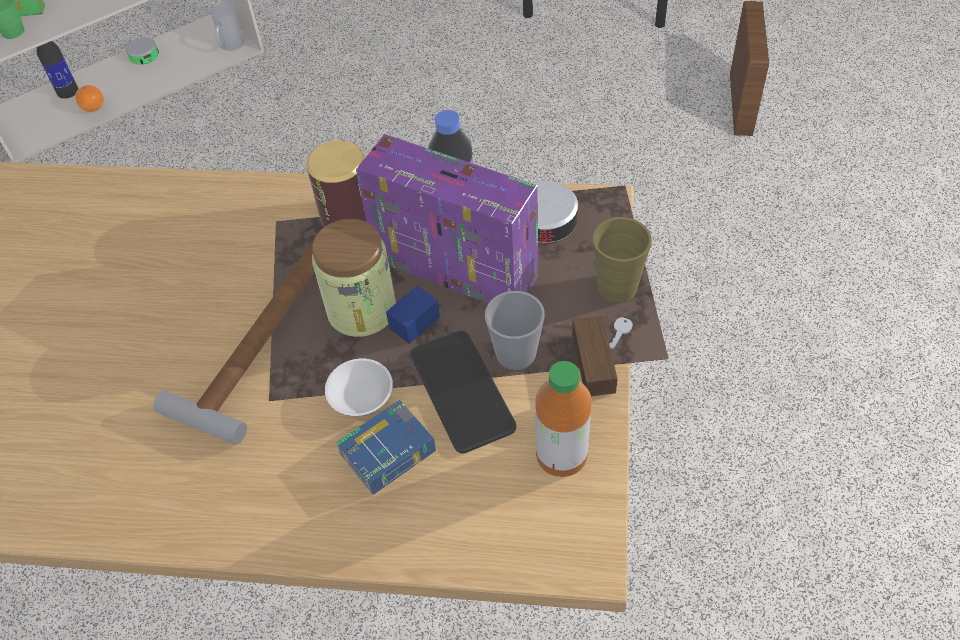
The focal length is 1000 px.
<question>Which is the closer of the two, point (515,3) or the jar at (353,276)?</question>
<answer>Going with the jar at (353,276).</answer>
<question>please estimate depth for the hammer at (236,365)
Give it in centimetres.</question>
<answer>It's 118.1 cm away.</answer>
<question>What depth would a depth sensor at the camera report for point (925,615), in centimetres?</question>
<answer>About 182.1 cm.</answer>
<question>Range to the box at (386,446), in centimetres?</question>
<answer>Looks like 110.0 cm.</answer>
